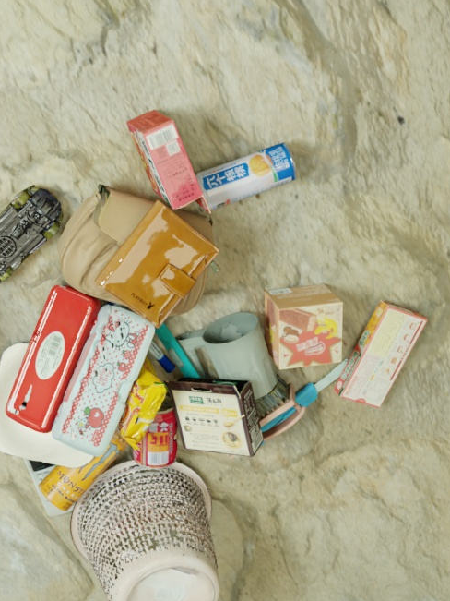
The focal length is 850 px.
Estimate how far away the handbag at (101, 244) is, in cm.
112.1
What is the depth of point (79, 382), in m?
1.118
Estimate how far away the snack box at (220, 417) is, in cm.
119.4
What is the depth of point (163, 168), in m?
1.053
